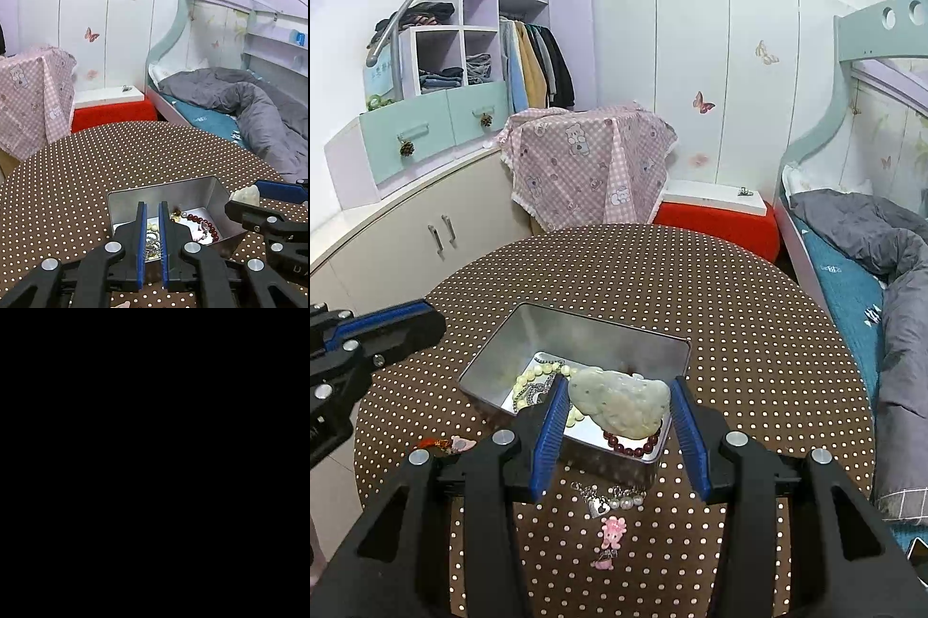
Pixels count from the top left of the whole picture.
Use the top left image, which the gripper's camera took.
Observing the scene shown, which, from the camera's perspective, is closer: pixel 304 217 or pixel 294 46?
pixel 304 217

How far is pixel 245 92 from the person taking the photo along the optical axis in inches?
43.58

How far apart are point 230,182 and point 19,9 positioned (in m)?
1.808

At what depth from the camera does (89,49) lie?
147.9cm

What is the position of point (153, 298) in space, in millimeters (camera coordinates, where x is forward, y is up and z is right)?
(185, -159, 0)

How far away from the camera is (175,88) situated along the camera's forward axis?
4.833 ft

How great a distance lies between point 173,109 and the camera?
1.394 metres

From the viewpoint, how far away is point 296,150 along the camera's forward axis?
831mm

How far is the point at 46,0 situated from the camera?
108.4cm

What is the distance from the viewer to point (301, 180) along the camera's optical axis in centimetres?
14.9

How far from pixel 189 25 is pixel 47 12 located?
1266mm

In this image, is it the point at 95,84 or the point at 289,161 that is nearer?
the point at 289,161

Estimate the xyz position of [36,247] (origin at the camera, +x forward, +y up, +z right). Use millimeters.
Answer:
(218, -123, -156)

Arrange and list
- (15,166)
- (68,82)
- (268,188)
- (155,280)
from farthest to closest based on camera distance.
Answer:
(68,82), (15,166), (155,280), (268,188)

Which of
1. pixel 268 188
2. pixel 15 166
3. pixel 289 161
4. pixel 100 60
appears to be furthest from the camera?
pixel 100 60

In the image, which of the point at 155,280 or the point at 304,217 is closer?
the point at 155,280

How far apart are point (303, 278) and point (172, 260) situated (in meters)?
0.073

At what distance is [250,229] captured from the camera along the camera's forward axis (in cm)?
13.0

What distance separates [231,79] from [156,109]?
0.691 meters

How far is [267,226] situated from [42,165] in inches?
14.86

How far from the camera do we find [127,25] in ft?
4.812

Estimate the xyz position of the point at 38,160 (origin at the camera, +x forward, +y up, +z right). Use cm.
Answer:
(36.3, -1.2, -23.1)

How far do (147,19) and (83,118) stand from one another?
100.7cm
